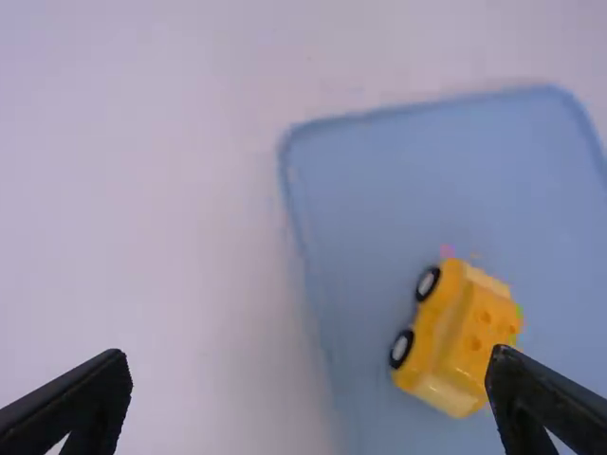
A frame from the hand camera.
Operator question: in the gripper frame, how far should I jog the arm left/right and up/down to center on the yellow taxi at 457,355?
right: 8.3 centimetres, then down: 7.7 centimetres

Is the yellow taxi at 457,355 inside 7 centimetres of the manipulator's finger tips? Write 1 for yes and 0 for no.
0

